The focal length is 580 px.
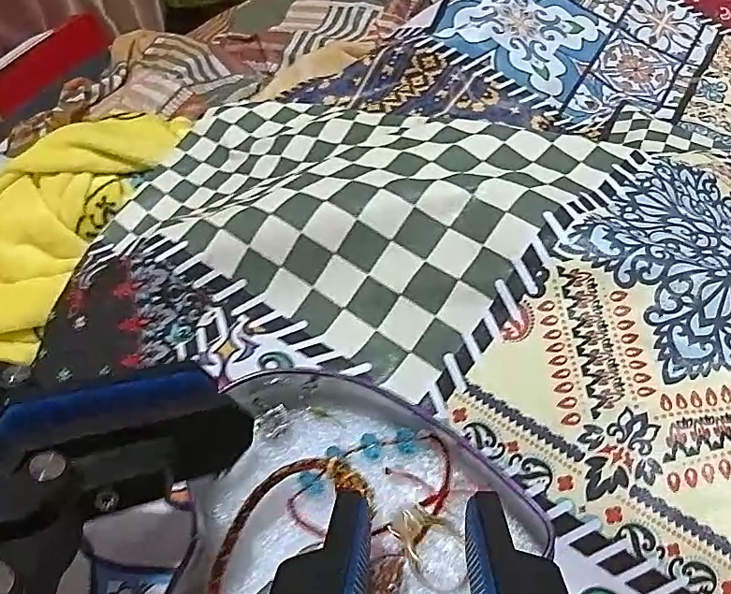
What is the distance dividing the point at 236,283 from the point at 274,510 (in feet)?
0.324

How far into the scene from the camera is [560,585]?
8.1 cm

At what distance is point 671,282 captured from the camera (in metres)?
0.170

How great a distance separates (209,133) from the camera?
1.099ft

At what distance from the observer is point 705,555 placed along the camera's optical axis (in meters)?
0.122

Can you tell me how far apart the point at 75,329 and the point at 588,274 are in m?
0.204

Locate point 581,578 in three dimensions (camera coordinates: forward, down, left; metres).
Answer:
(0.140, 0.078, -0.060)

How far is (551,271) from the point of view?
0.604ft

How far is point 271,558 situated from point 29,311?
0.315 m

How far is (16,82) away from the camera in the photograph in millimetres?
909

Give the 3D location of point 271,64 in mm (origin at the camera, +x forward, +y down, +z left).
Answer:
(824, -356, 145)

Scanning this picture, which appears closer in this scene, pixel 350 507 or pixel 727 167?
pixel 350 507

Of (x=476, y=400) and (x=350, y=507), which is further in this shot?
(x=476, y=400)

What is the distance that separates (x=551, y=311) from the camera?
182 mm

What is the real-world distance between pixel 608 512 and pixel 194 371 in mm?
115

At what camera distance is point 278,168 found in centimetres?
29.3

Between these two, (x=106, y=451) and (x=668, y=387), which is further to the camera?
(x=668, y=387)

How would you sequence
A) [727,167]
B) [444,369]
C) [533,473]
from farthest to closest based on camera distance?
[727,167], [444,369], [533,473]

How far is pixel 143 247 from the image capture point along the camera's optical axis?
23.1 centimetres

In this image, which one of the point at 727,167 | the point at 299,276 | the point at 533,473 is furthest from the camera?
the point at 727,167

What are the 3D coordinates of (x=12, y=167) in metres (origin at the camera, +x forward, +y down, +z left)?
(0.407, -0.115, 0.291)

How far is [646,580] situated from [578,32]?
438 mm

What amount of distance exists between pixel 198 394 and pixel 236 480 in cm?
4.3
